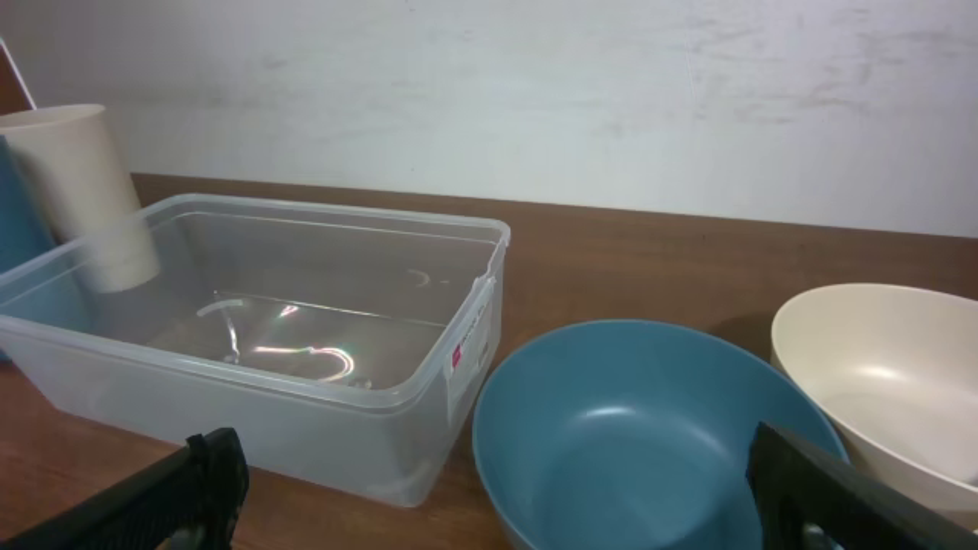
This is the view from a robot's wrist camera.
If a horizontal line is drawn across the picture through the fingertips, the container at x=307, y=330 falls above it.
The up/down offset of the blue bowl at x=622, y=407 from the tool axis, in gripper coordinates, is 0.14 meters down.
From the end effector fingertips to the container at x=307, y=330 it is 0.36 meters.
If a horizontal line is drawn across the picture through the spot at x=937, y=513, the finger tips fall above it.
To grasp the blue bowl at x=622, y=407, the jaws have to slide right.
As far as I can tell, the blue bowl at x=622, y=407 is 0.31 meters from the camera.
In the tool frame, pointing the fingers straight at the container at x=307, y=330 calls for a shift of 0.15 meters left and 0.15 meters down.
